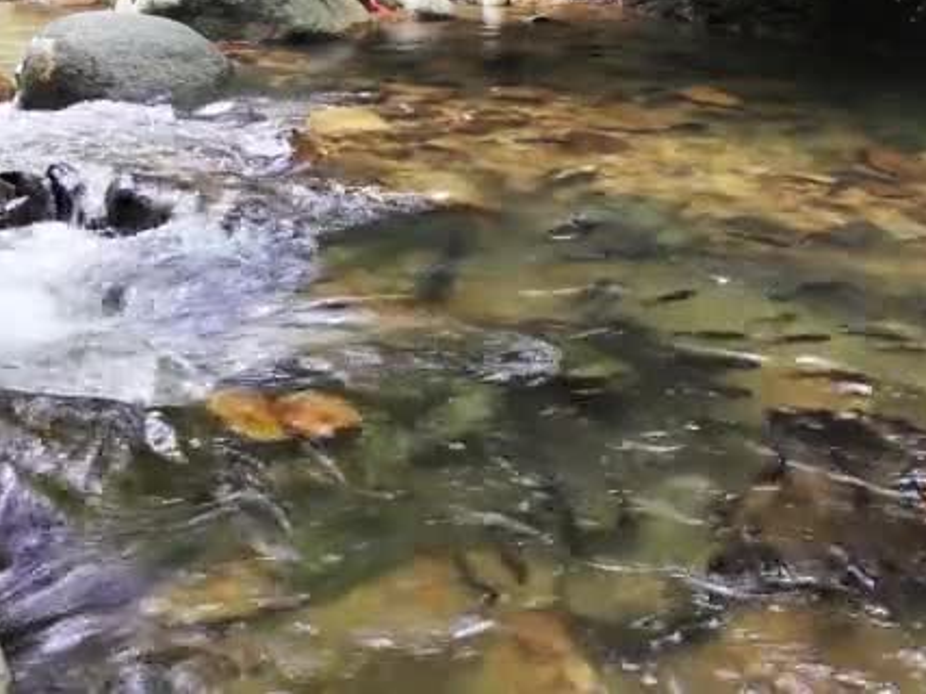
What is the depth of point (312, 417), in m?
3.295
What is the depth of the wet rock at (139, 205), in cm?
525.0
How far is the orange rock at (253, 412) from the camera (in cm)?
328.1
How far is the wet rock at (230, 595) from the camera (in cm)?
249.2
